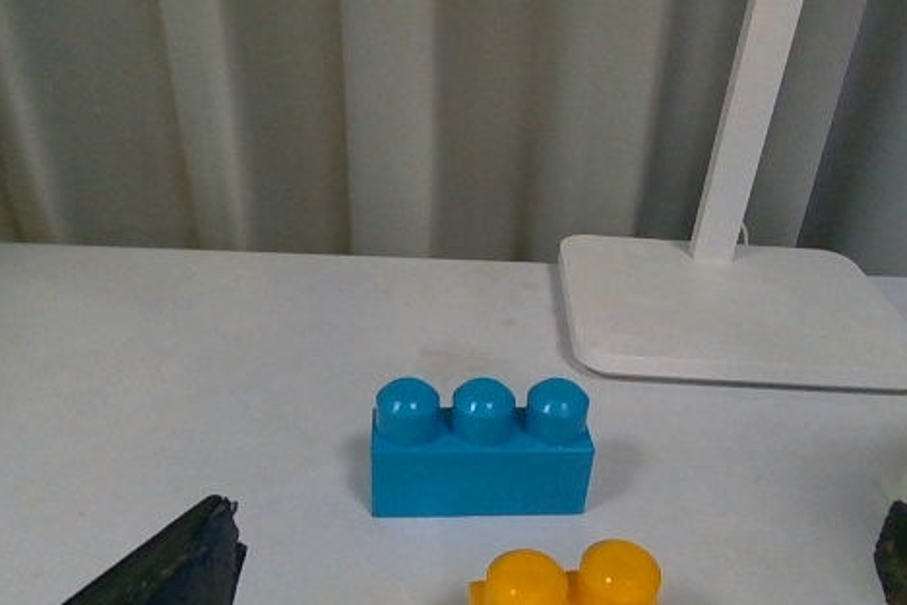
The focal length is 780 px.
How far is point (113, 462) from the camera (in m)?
0.374
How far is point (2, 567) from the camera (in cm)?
31.7
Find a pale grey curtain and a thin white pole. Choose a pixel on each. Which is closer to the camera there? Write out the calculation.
Pale grey curtain: pixel (345, 70), depth: about 57.0 cm
Thin white pole: pixel (754, 70), depth: about 47.3 cm
Compare the depths: 47.3 < 57.0
Answer: thin white pole
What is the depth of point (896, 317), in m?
0.496
